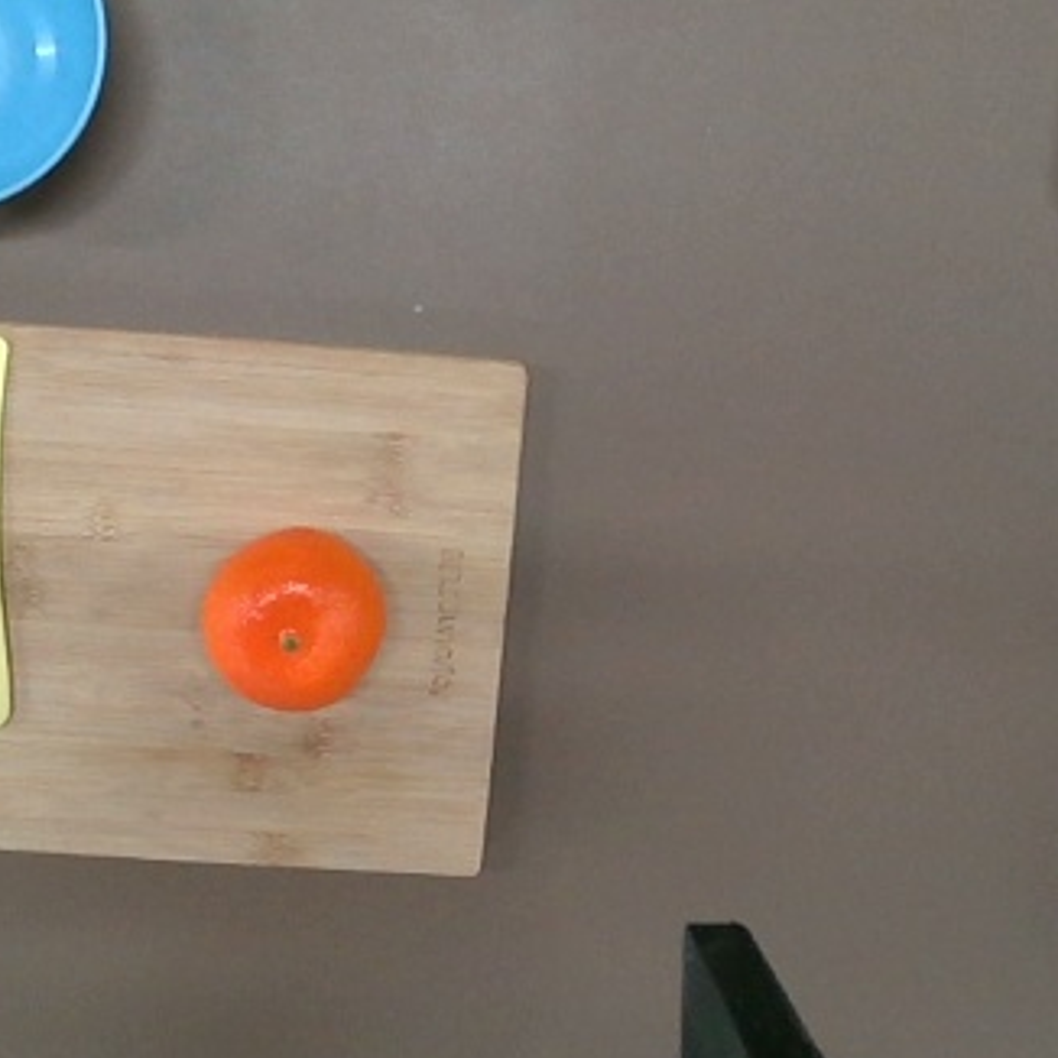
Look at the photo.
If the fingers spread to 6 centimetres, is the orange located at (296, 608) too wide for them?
Yes.
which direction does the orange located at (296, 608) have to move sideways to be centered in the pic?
right
